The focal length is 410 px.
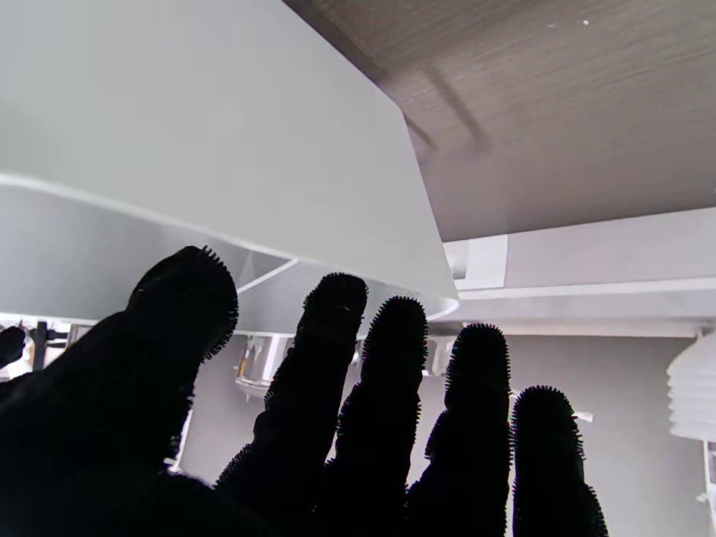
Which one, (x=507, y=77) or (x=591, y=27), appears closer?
(x=591, y=27)

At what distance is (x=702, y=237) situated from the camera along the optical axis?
1.062 ft

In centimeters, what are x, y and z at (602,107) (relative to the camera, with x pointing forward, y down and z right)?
(21.0, -7.9, 12.1)

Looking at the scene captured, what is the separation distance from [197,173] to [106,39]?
26 mm

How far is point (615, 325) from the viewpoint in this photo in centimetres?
33.5

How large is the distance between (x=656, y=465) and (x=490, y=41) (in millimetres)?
303

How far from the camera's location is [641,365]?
12.43 inches

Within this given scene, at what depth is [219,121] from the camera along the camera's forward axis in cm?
8.2

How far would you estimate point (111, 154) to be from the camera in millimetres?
59

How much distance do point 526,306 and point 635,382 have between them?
10.2cm

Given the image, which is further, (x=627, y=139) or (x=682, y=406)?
(x=682, y=406)

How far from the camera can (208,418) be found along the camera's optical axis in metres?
0.610

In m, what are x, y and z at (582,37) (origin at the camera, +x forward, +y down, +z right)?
(0.166, -0.090, 0.088)

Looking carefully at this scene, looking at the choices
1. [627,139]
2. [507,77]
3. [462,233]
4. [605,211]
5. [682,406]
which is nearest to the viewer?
[507,77]

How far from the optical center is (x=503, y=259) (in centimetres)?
41.5

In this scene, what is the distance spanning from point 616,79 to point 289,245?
0.184m

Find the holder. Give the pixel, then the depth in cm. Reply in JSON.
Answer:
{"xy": [158, 150], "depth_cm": 6.6}

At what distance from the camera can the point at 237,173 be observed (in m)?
0.080
